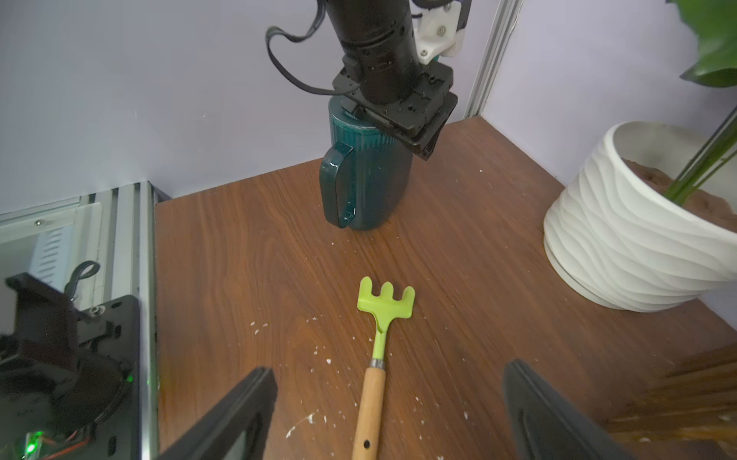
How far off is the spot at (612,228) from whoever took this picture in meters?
roughly 0.308 m
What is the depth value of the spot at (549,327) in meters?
roughly 0.337 m
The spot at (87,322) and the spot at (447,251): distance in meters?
roughly 0.449 m
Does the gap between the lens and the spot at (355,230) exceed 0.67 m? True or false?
false
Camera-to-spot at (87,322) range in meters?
roughly 0.288 m
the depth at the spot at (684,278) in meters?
roughly 0.291 m
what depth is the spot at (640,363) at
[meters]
roughly 0.314 m
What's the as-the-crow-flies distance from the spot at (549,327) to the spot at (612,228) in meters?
roughly 0.136 m
